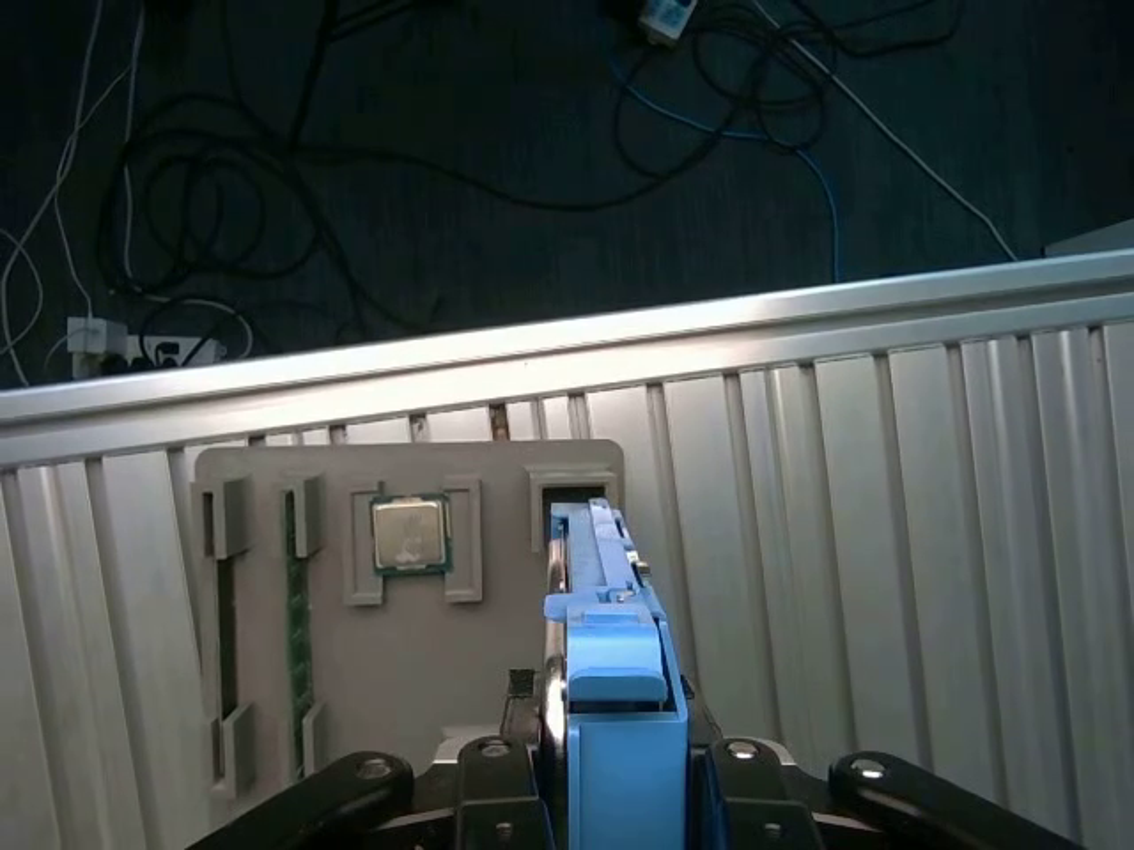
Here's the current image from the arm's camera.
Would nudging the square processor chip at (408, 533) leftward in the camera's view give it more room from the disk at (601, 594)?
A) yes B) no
A) yes
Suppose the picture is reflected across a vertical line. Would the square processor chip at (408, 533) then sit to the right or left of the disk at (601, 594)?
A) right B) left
A) right
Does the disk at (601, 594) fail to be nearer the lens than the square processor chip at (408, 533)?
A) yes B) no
B) no
